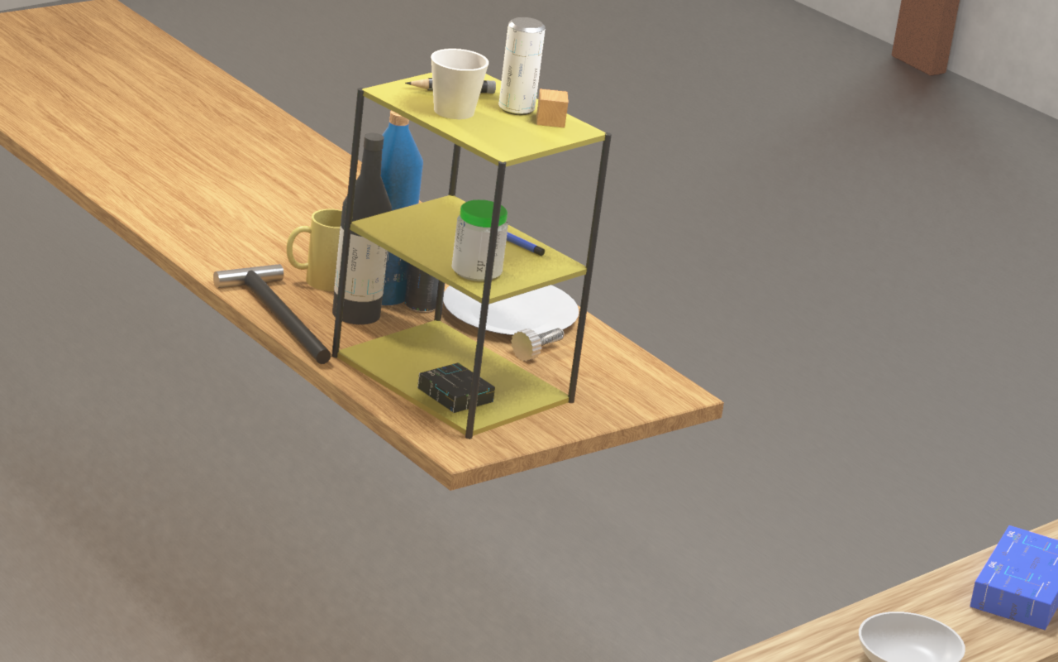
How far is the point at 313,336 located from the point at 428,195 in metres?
2.149

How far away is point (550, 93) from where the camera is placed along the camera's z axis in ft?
14.072

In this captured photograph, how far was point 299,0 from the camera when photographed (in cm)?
766.3

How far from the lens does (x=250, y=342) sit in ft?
19.319

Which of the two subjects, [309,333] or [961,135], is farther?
[961,135]

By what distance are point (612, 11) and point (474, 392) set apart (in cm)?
370.1

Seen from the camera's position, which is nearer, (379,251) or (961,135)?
(379,251)

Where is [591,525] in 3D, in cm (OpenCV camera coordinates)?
(11.3, 35.3, 539.3)

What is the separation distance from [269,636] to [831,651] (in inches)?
60.20

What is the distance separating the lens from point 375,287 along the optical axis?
460.9 cm

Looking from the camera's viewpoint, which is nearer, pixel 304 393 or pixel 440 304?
pixel 440 304

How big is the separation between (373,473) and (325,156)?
631mm

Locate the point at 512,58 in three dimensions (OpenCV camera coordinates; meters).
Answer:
(-0.023, -0.391, 4.272)

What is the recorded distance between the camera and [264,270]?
4707mm

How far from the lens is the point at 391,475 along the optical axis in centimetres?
547.4

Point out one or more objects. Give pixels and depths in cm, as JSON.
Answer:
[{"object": "mug", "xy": [319, 248], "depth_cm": 469.4}, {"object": "hammer", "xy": [274, 303], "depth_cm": 460.8}]

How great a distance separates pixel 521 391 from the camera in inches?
175.88

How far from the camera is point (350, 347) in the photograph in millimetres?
4535
